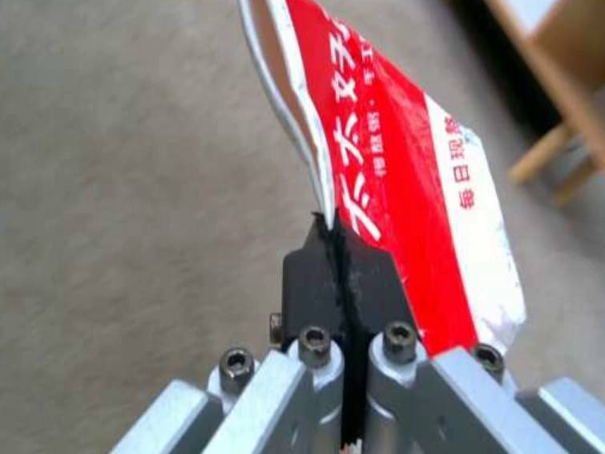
Which object lies further away from the lens, point (123, 266) or point (332, 139)?
Point (123, 266).

Give me the depth of point (545, 354). In centimeters, please.
57.0 cm.

Point (176, 45) is how far from the camera? In centimeters, please.
47.4 cm.

What's the range from the camera to point (478, 110)? In centimeters, please.
91.8 cm.

